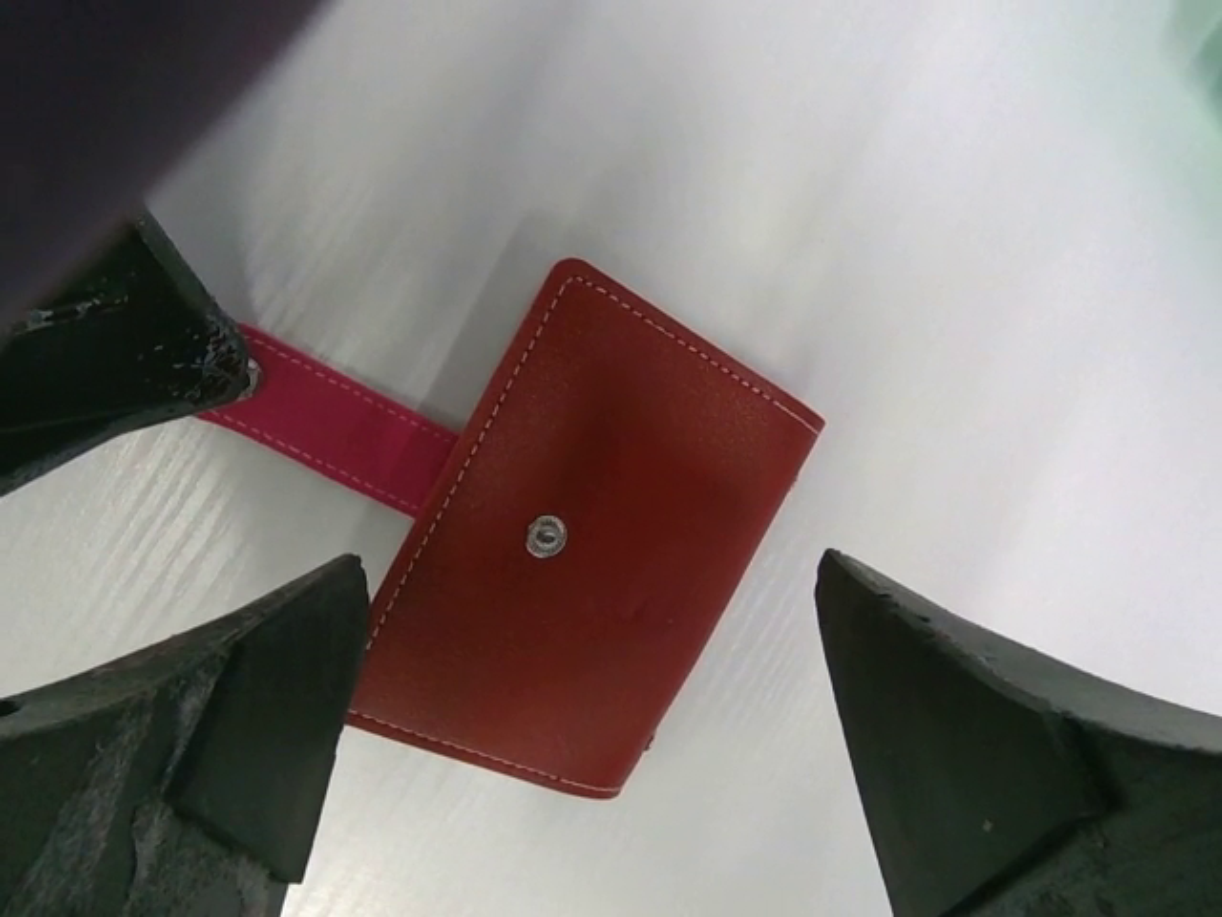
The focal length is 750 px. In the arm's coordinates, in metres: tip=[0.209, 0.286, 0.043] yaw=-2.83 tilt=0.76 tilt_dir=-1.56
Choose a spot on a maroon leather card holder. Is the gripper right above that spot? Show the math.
Maroon leather card holder: at (621, 469)
Where the gripper would land: (573, 547)
Error right in the picture ≈ 0.011 m
Error up in the picture ≈ 0.017 m
Picture right, in the arm's axes = (cos(yaw), sin(yaw)) = (cos(-2.83), sin(-2.83)) = (-0.952, -0.307)
Picture up, in the arm's axes = (-sin(yaw), cos(yaw)) = (0.307, -0.952)
Move = error right × picture right + error up × picture up = 0.011 × (-0.952, -0.307) + 0.017 × (0.307, -0.952) = (-0.005, -0.020) m
Target = tip + move = (0.209, 0.286) + (-0.005, -0.020) = (0.204, 0.266) m
Length of the move = √((-0.005)² + (-0.020)²) = 0.021 m
Lined up (within 0.02 m)? 0.021 ≥ 0.02, so no
